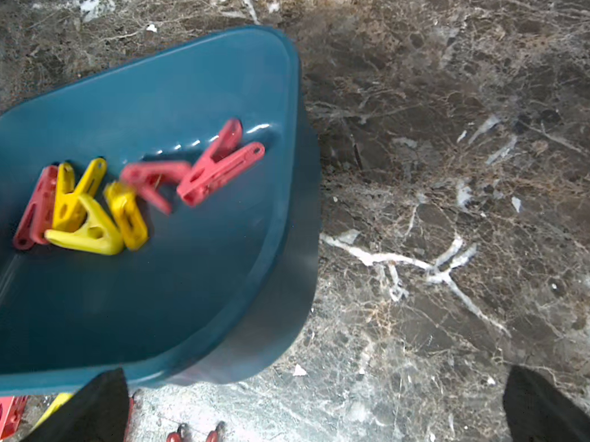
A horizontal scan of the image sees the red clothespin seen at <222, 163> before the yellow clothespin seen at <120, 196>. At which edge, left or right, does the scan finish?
left
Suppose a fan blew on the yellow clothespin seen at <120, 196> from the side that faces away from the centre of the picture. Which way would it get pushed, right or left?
right
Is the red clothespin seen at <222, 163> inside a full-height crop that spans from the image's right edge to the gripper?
no
